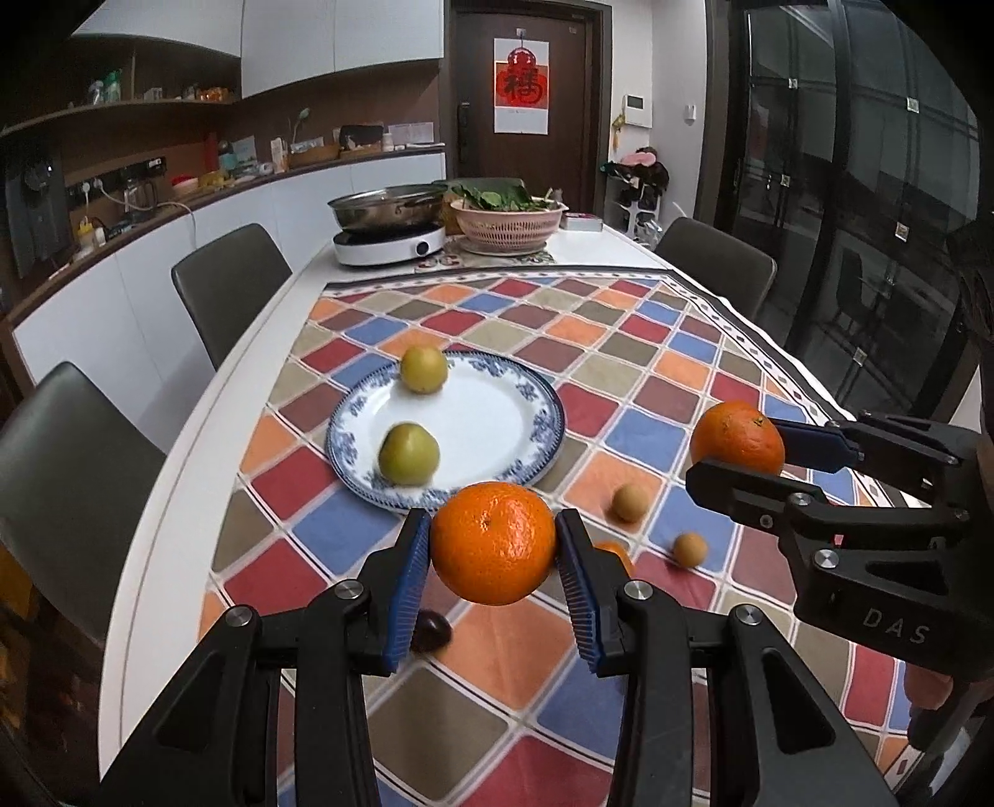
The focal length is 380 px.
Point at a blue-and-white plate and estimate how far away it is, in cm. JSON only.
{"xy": [495, 418], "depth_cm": 35.2}
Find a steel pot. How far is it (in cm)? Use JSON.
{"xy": [395, 208], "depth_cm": 61.9}
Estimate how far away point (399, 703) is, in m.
0.172
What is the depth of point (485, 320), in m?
0.510
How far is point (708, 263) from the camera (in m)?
0.703
